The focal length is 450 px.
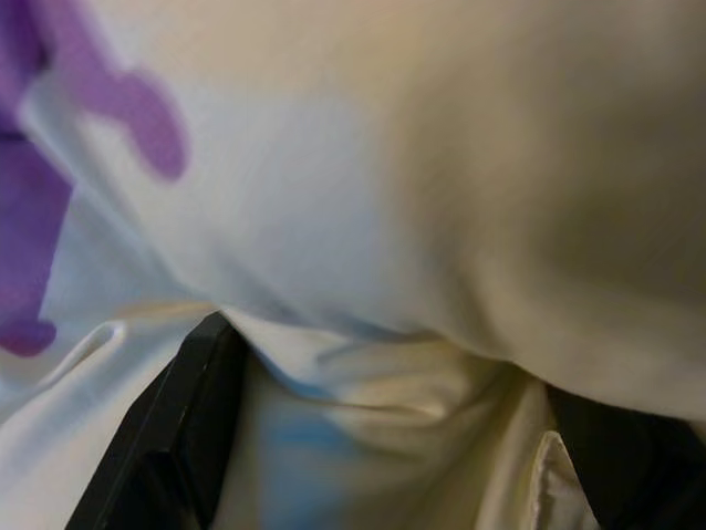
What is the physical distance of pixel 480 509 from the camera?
0.297ft

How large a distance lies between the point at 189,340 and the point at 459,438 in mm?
57

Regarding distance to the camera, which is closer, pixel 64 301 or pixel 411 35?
pixel 411 35

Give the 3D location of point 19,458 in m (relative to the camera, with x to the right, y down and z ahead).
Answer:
(-0.073, 0.042, 0.098)

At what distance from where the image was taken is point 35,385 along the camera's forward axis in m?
0.104

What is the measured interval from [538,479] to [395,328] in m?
0.046

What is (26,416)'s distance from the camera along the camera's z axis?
10.1 cm

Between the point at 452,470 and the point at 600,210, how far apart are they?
60 millimetres

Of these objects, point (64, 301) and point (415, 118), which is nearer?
point (415, 118)

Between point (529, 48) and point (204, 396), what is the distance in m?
0.075

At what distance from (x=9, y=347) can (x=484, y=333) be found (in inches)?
4.23

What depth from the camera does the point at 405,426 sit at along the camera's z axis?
0.295ft

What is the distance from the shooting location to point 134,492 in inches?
2.49

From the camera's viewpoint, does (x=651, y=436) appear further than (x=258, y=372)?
No

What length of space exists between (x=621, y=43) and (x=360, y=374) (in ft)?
0.225

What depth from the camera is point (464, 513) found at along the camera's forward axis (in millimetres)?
91

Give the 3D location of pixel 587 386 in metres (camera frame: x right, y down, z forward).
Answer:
(0.039, 0.020, 0.074)

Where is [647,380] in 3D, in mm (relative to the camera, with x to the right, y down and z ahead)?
(45, 18, 69)

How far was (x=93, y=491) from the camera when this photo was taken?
0.205 feet

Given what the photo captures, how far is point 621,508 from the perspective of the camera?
7.2 cm

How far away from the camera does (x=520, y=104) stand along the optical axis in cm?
6.6
